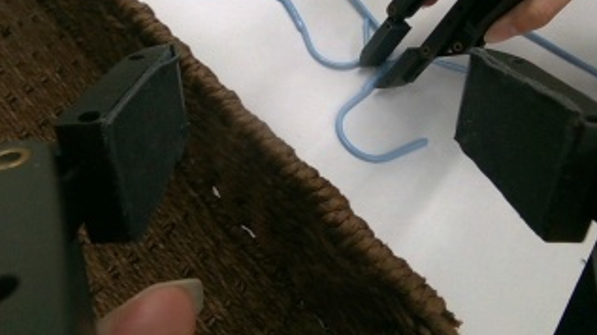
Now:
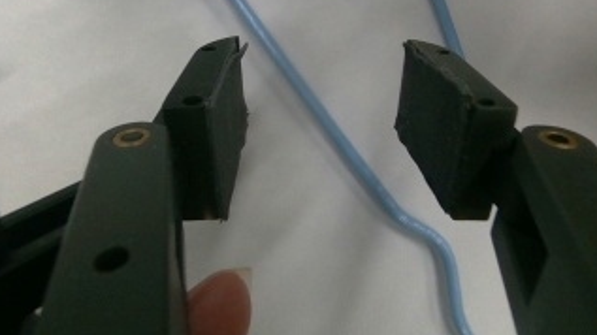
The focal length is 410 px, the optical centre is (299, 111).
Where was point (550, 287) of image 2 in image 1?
on the gripper
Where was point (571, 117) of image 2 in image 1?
hidden
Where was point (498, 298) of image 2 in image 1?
hidden
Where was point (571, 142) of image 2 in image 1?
on the gripper
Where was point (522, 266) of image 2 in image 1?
on the gripper
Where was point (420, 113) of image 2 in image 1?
on the gripper
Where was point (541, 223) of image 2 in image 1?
on the gripper
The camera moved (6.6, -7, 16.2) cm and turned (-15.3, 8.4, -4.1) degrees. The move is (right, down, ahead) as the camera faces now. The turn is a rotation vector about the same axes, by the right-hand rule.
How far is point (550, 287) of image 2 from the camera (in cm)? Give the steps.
In image 1: it moves with the camera, so can't triangulate
Depth ~ 5.5 cm
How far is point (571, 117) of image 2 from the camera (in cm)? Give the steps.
In image 1: hidden, so can't triangulate
Depth ~ 17.9 cm
